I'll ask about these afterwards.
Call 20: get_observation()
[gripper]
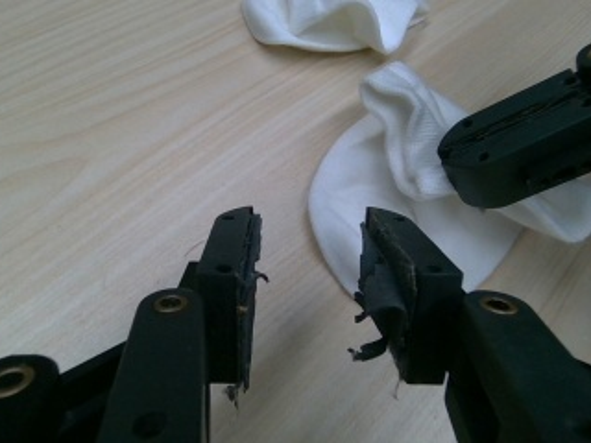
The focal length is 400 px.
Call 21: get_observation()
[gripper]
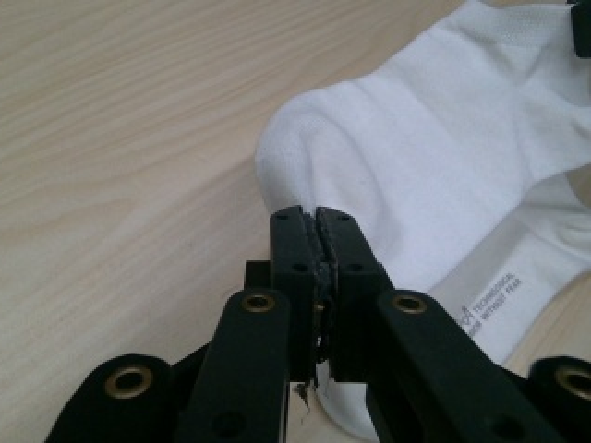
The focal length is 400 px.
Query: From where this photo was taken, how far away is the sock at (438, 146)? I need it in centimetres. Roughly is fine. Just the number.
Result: 16
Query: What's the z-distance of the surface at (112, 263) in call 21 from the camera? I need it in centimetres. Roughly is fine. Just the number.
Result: 16
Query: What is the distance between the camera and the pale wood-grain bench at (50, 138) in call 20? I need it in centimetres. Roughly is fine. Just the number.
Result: 16
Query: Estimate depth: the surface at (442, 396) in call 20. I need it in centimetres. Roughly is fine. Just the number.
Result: 13
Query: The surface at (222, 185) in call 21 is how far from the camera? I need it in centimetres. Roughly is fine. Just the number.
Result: 19
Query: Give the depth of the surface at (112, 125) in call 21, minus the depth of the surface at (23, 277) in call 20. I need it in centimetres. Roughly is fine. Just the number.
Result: 7
